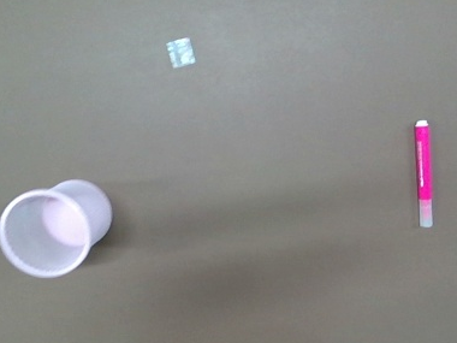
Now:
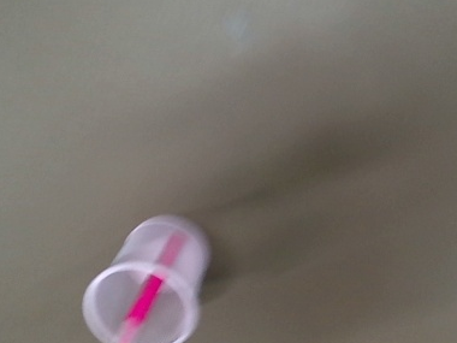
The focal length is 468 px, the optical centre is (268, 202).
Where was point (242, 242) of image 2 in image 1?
[137, 218]
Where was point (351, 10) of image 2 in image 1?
[256, 64]
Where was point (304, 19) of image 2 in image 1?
[223, 62]
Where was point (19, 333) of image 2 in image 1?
out of view
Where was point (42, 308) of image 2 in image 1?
out of view
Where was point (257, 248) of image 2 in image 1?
[148, 226]
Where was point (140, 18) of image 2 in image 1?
[107, 27]
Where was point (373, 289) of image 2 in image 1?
[233, 284]
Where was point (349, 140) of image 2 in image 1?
[237, 156]
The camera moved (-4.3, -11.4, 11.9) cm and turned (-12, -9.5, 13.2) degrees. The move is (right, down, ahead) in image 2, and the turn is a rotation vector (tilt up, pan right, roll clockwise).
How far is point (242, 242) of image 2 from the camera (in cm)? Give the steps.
Same point in image 1: (137, 218)
Lens distortion: small
With the camera's turn undone = (137, 218) rotated by (12, 9.5, -13.2) degrees = (212, 141)
Disparity in y = 141 - 242 = -101 px
Pixels from centre = 141 - 202 = -61 px
Depth = (focal length * move down - pixels from centre * move ahead) / disparity = (468 * (-11.4) - (-61) * 11.9) / (-101) = (-5335.2 - (-725.9)) / (-101) = -4609.3 / (-101) = 45.6 cm
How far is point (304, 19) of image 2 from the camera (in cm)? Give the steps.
Same point in image 1: (223, 62)
Lens distortion: small
With the camera's turn undone = (223, 62) rotated by (12, 9.5, -13.2) degrees = (255, -45)
Disparity in y = -45 - 19 = -64 px
Pixels from centre = -45 - 202 = -247 px
Depth = (focal length * move down - pixels from centre * move ahead) / disparity = (468 * (-11.4) - (-247) * 11.9) / (-64) = (-5335.2 - (-2939.3)) / (-64) = -2395.9 / (-64) = 37.4 cm
